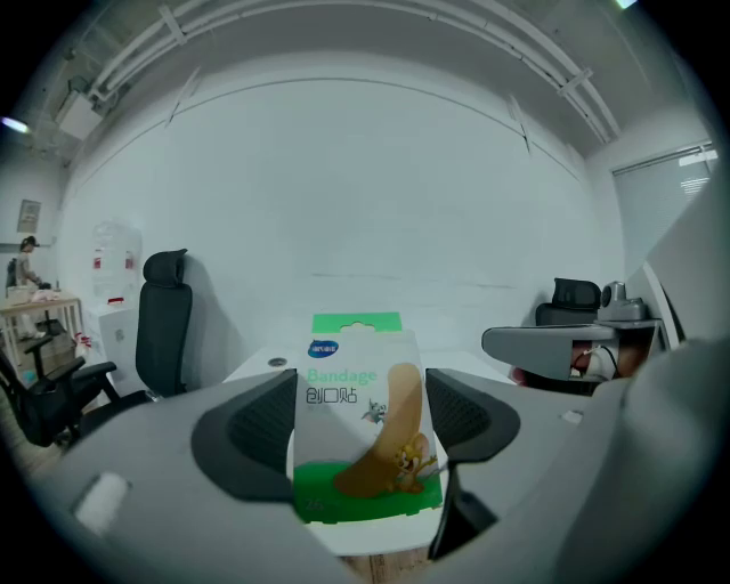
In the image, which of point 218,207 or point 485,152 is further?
point 485,152

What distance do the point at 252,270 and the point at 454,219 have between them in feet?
2.891

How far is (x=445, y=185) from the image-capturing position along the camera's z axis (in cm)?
66.8

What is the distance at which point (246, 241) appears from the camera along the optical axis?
0.604m

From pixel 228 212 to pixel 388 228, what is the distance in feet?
2.239

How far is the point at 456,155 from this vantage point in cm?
66.4

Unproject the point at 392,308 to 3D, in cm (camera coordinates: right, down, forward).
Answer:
(11.1, 7.8, 67.9)

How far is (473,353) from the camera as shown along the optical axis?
0.732 metres

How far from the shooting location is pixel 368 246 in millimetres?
656

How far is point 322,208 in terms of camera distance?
2.055 feet

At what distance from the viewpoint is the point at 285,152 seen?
58.9cm

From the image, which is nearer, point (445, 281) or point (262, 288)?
point (262, 288)

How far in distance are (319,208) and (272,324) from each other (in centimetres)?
50.3

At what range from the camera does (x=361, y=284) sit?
0.662 metres

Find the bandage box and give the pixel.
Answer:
[363,439]

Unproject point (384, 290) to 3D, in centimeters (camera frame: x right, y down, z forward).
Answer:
(7.8, 0.4, 67.2)

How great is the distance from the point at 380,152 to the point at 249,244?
2.223 feet
